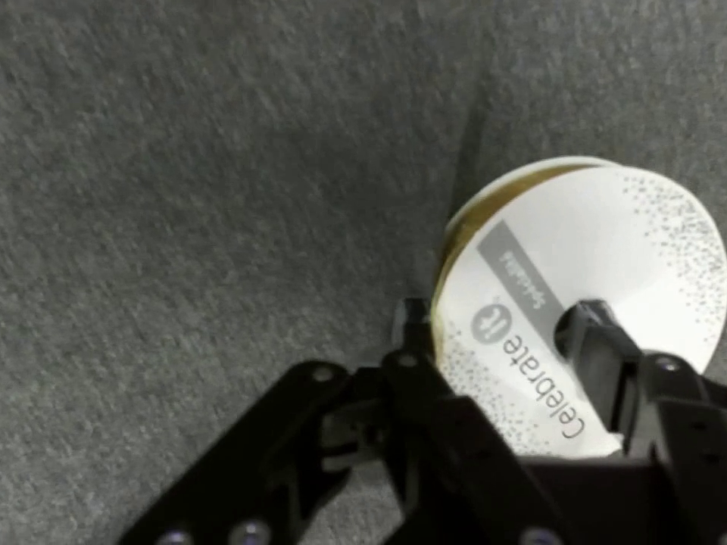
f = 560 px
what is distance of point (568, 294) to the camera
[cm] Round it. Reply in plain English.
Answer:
The depth of point (568, 294) is 16 centimeters.
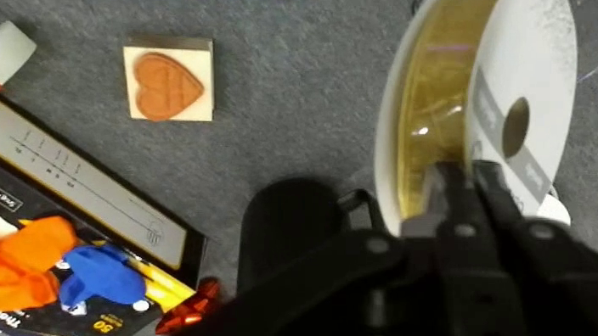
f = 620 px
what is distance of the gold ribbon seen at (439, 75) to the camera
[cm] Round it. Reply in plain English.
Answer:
The depth of the gold ribbon seen at (439, 75) is 17 centimeters.
